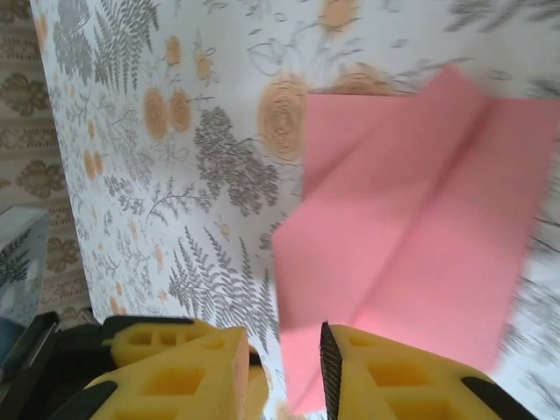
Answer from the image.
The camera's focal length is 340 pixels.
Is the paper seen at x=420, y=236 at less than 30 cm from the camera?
Yes.
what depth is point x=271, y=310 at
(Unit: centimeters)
21.2 cm.
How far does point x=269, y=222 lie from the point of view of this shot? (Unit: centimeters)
19.6 cm.
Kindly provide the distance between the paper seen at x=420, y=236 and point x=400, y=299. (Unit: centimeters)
3.0 cm.
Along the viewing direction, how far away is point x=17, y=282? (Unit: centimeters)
11.5 cm.
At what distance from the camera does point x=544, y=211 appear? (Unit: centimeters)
10.1 cm.
